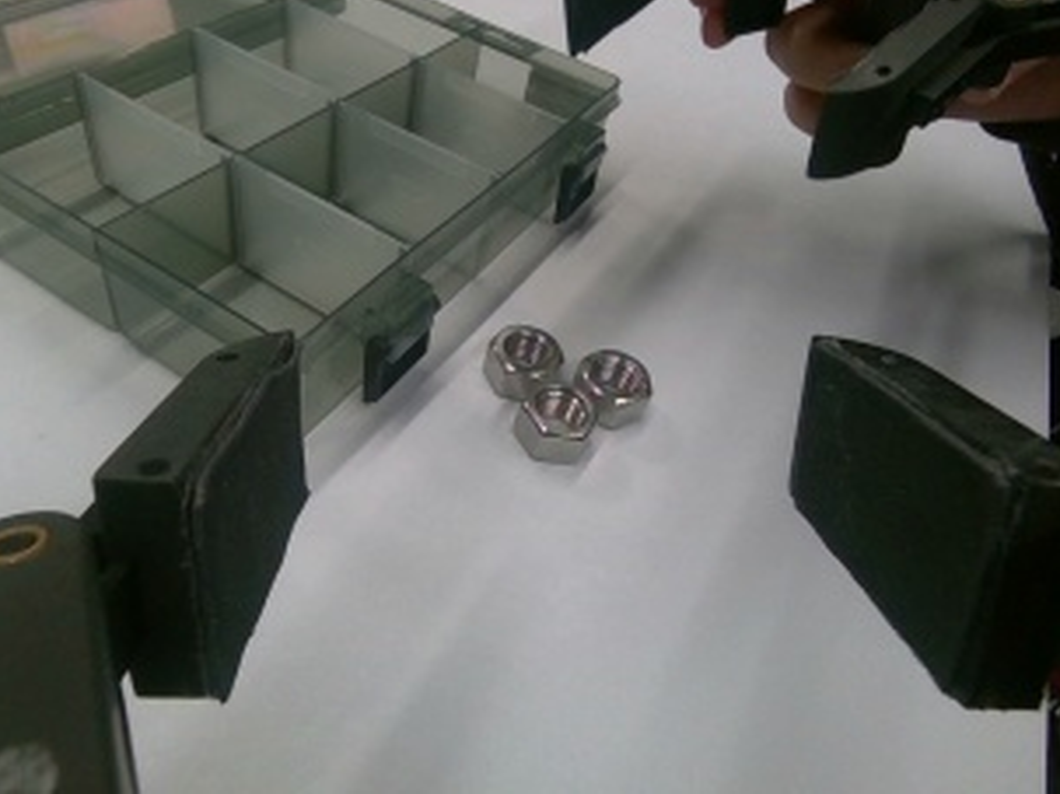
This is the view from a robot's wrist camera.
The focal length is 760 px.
### Across, is the steel nut near (557, 414) bigger than 1 cm? Answer in JSON.
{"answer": true}

